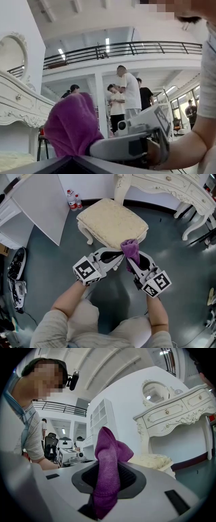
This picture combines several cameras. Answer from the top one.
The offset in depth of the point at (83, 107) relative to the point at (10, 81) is -9.2 inches.
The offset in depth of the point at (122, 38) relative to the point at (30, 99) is 180.4 inches.
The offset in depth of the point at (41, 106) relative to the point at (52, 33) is -139.1 inches.
